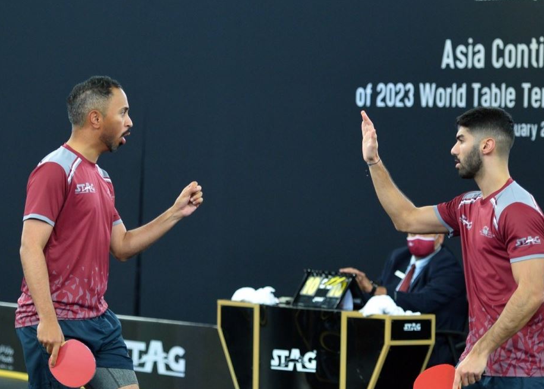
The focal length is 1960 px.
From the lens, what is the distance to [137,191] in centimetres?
1538

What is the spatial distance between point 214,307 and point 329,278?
12.5ft

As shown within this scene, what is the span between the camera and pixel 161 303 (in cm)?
1526

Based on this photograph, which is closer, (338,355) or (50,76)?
(338,355)

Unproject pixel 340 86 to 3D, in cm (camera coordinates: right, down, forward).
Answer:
(47, -75, 1359)

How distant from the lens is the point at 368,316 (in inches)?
404

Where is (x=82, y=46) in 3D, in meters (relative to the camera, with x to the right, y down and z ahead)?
(-1.55, -1.20, 15.94)

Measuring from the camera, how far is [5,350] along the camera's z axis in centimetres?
1569

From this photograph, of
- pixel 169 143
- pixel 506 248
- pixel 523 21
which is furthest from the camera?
pixel 169 143

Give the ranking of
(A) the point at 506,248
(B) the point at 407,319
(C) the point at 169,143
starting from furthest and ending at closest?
(C) the point at 169,143, (B) the point at 407,319, (A) the point at 506,248

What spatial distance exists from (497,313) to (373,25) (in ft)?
21.2

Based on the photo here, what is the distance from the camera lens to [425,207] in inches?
307

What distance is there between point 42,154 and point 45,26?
1071mm

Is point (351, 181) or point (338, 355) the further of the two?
point (351, 181)

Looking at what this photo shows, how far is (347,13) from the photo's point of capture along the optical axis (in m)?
13.5

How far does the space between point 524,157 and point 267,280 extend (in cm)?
272

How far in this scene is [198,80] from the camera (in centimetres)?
1483

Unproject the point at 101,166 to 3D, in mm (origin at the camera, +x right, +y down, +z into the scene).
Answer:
(-1357, -225, 15608)

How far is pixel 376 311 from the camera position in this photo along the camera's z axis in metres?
10.2

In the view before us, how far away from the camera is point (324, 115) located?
45.0 feet

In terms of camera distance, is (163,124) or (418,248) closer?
(418,248)

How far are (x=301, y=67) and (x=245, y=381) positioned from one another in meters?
3.35

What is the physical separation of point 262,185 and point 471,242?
7081 mm
